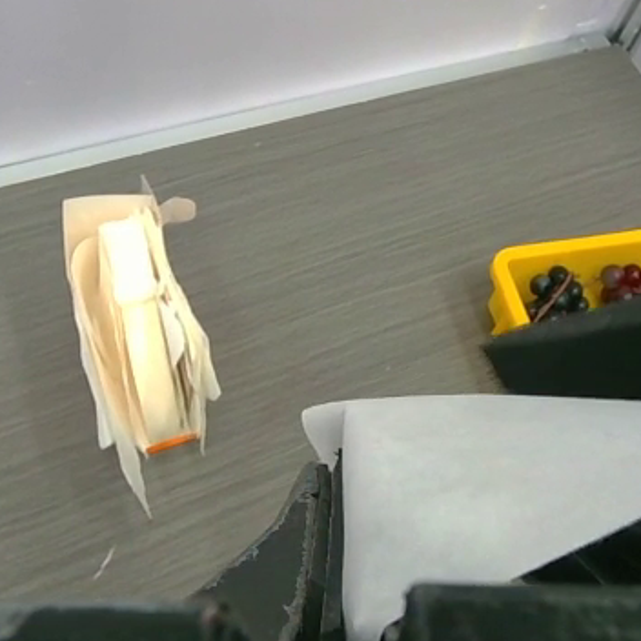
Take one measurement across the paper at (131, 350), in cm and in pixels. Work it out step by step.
Physical size ≈ 7.4 cm
Edge pixels: (81, 357), (207, 340)
Size in pixels = √((207 − 81)² + (357 − 340)²) = 127 px
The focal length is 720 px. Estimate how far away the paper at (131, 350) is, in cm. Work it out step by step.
Distance = focal length × physical size / size in pixels = 720 × 7.4 / 127 = 42.0 cm
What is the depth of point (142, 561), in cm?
48.7
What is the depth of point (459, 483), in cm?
11.3
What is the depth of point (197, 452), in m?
0.524
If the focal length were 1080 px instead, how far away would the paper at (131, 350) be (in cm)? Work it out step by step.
Distance = focal length × physical size / size in pixels = 1080 × 7.4 / 127 = 62.9 cm
